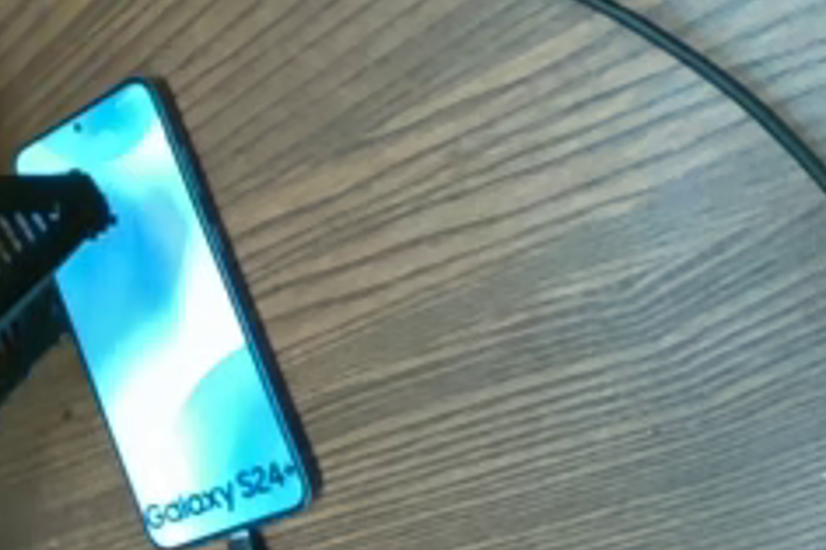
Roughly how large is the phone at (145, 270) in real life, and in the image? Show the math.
Actual span ≈ 15.6 cm
Opposite edges: (86, 111), (239, 525)
Span in the image = √((239 - 86)² + (525 - 111)²) = 441 px
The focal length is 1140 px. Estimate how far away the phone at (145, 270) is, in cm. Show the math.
Distance from the camera = focal length · actual span / span in the image = 1140 · 15.6 / 441 = 40.3 cm
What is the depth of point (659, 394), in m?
0.329
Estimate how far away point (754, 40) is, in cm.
31.1
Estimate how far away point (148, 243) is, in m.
0.403
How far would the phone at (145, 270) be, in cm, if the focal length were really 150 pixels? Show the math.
Distance from the camera = focal length · actual span / span in the image = 150 · 15.6 / 441 = 5.3 cm
